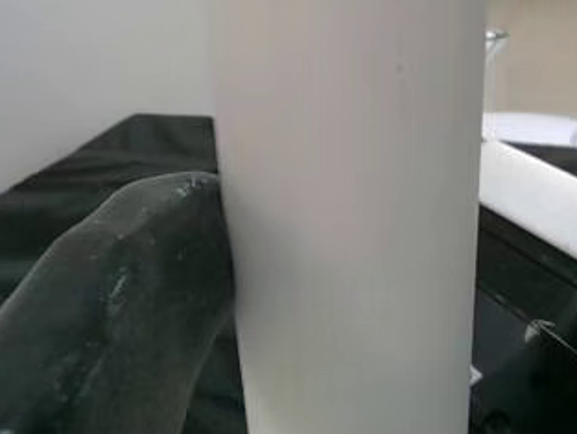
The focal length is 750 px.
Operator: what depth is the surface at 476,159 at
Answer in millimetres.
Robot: about 87 millimetres
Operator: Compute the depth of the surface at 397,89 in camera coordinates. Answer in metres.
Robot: about 0.077 metres
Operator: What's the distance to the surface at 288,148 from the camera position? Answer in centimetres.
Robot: about 8.1 centimetres
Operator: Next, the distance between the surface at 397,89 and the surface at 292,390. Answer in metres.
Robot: about 0.041 metres
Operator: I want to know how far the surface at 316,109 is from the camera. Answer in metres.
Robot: about 0.078 metres
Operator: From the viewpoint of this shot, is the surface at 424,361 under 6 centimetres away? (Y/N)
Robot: N
